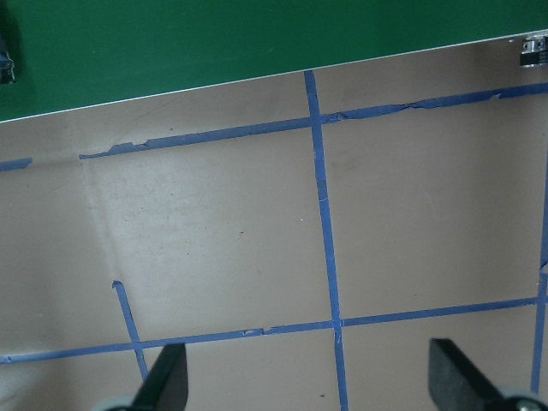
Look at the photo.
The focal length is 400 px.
Say the depth of the spot at pixel (333, 213).
(A) 42.8 centimeters
(B) 10.7 centimeters
(C) 27.0 centimeters
(D) 17.0 centimeters
Answer:
A
what is distance of the spot at pixel (16, 130) to the camera
(A) 255.9 centimeters
(B) 40.6 centimeters
(C) 75.0 centimeters
(D) 138.6 centimeters
Answer:
B
Quick one: the spot at pixel (410, 132) or the spot at pixel (101, 340), which is farther out from the camera?
(A) the spot at pixel (101, 340)
(B) the spot at pixel (410, 132)
Answer:
A
Estimate depth: the spot at pixel (415, 129).
(A) 39.9 centimeters
(B) 19.2 centimeters
Answer:
A
Depth reading at the spot at pixel (141, 31)?
(A) 16.4 centimeters
(B) 31.3 centimeters
Answer:
B
What is the direct line distance between the spot at pixel (141, 31) and the spot at pixel (181, 62)?
(A) 1.9 centimeters
(B) 3.9 centimeters
Answer:
B
Looking at this photo, what's the depth of the spot at pixel (181, 62)?
(A) 49.4 centimeters
(B) 31.7 centimeters
Answer:
B
